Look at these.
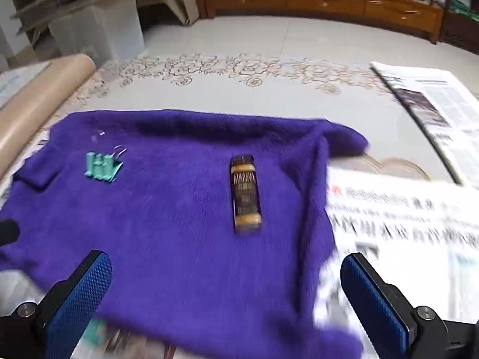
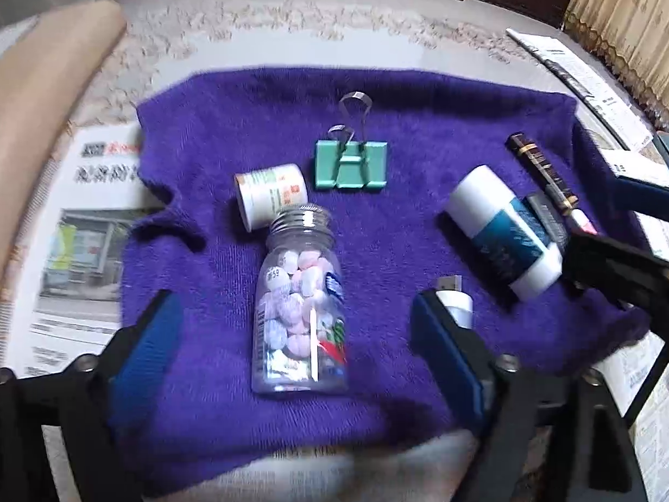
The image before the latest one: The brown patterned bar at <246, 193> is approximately 2.3 centimeters in width.
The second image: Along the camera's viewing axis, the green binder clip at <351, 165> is 18.9 centimeters out.
